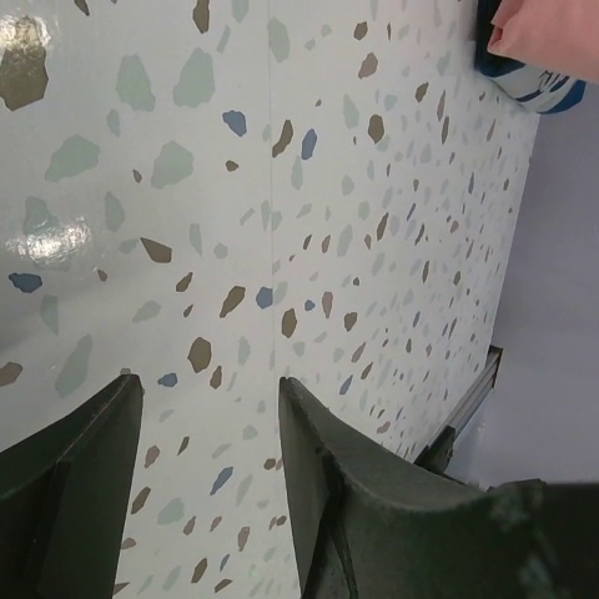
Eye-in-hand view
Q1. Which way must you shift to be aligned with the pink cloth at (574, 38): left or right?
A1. Right.

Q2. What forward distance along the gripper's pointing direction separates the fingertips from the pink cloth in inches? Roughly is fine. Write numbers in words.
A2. Eleven inches.

